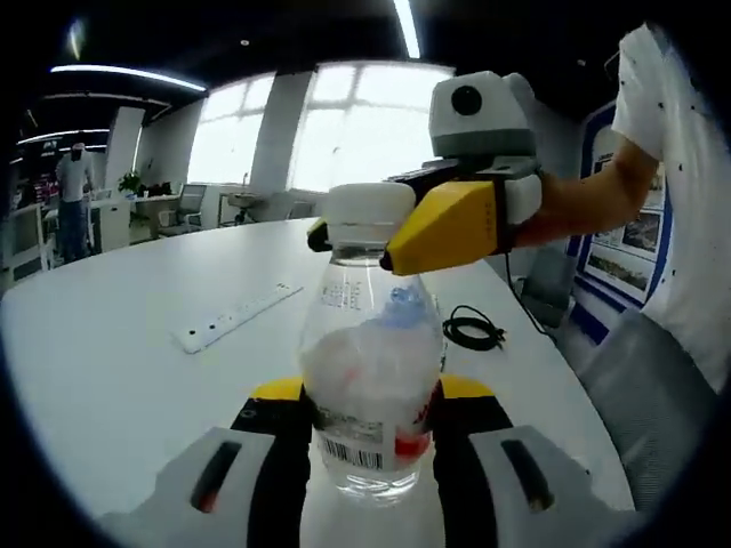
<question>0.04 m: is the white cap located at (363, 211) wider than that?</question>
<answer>No</answer>
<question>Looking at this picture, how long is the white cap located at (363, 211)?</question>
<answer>0.029 m</answer>
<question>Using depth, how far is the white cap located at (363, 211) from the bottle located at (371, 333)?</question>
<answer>0.039 m</answer>
